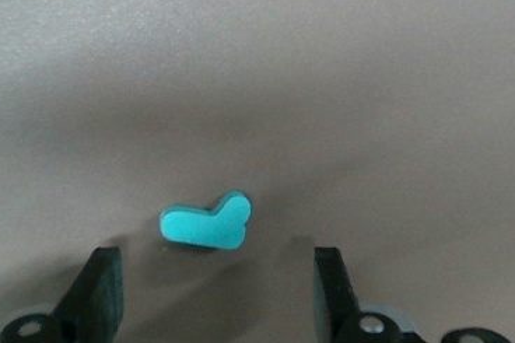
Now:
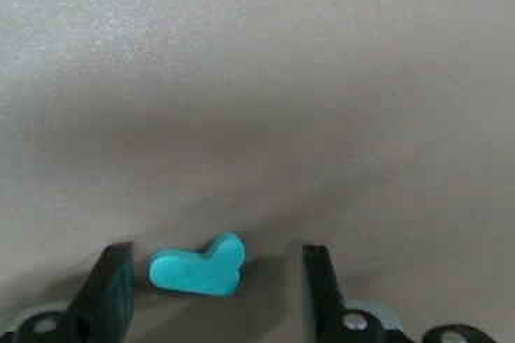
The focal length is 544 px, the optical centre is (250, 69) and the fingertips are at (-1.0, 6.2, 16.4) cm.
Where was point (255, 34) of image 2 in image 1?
[261, 3]
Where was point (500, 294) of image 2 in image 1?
[496, 262]
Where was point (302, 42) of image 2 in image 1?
[306, 12]
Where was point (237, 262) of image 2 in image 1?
[243, 218]
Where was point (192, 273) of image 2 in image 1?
[200, 227]
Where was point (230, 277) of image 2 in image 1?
[236, 232]
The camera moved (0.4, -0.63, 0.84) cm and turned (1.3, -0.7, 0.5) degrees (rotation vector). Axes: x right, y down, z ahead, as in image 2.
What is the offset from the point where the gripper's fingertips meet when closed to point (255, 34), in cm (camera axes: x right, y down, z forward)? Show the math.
In image 1: (261, 3)
Lens distortion: small
With the camera's turn undone = (261, 3) rotated by (-1.3, 0.7, -0.5) degrees = (267, 15)
Shift in y = 15 - 34 = -19 px
Pixels from centre = 15 - 69 = -54 px
Depth = (focal length * move down - pixels from centre * move ahead) / shift = (544 * (-0.63) - (-54) * 0.84) / (-19) = (-342.72 - (-45.36)) / (-19) = -297.36 / (-19) = 15.7 cm
Right of the camera = (x - centre x) * depth / focal length = (255 - 250) * 15.7 / 544 = 0.1 cm
Down from the camera = (y - centre y) * depth / focal length = (34 - 69) * 15.7 / 544 = -1.0 cm
From the fingertips = (right, down, depth) - fingertips = (0.1, -1.0, 15.7) - (-1.0, 6.2, 16.4) = (1.1, -7.2, -0.7) cm
Between the fingers? no
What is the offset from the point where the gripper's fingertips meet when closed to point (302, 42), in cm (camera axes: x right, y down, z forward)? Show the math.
In image 1: (306, 12)
Lens distortion: small
With the camera's turn undone = (306, 12) rotated by (-1.3, 0.7, -0.5) degrees = (312, 24)
Shift in y = 24 - 42 = -18 px
Pixels from centre = 24 - 69 = -45 px
Depth = (focal length * move down - pixels from centre * move ahead) / shift = (544 * (-0.63) - (-45) * 0.84) / (-18) = (-342.72 - (-37.8)) / (-18) = -304.92 / (-18) = 16.9 cm
Right of the camera = (x - centre x) * depth / focal length = (302 - 250) * 16.9 / 544 = 1.6 cm
Down from the camera = (y - centre y) * depth / focal length = (42 - 69) * 16.9 / 544 = -0.8 cm
From the fingertips = (right, down, depth) - fingertips = (1.6, -0.8, 16.9) - (-1.0, 6.2, 16.4) = (2.6, -7.0, 0.5) cm
Between the fingers? no
